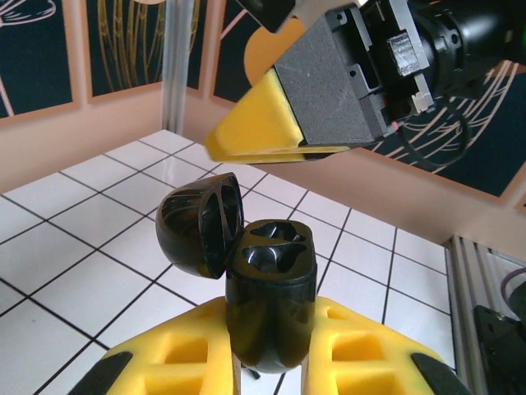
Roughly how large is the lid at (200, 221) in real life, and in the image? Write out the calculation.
Actual span ≈ 2.4 cm
Edge pixels: (192, 182), (212, 277)
Span in pixels = sqrt((212 - 192)^2 + (277 - 182)^2) = 97 px
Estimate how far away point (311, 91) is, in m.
0.140
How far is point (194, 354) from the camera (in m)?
0.070
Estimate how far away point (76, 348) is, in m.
0.341
